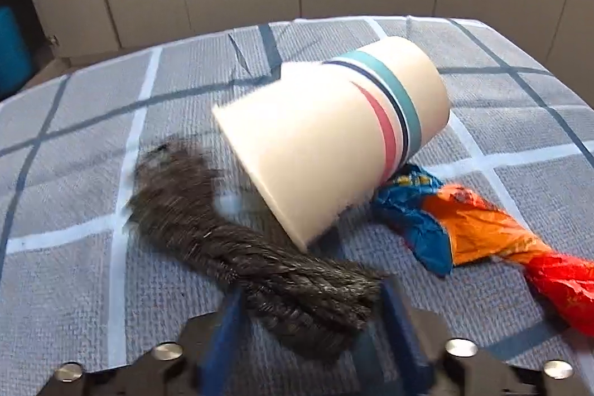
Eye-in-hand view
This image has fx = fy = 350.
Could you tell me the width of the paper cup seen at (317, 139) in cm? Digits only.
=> 5.4
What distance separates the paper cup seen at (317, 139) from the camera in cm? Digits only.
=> 11.6
